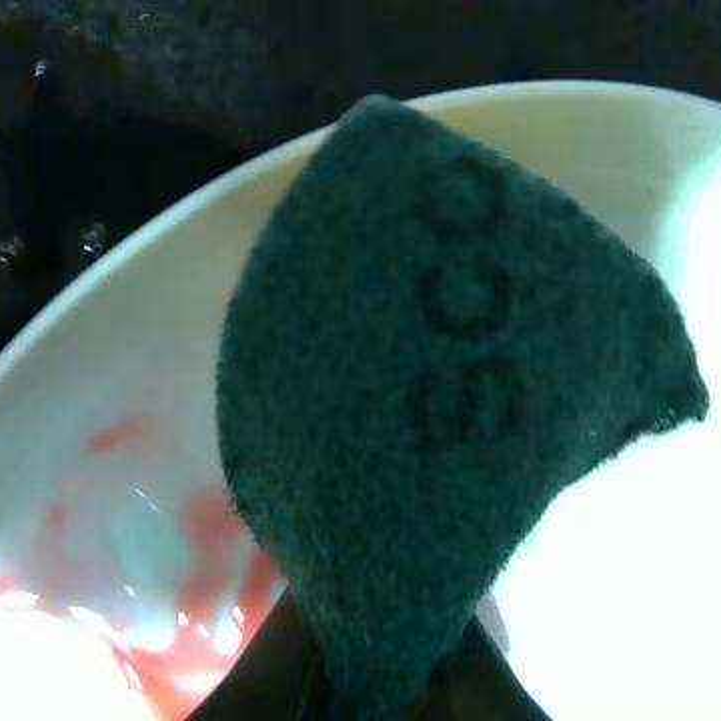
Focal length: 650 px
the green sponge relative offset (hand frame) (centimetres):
right by 0.9, up by 4.5, back by 1.4
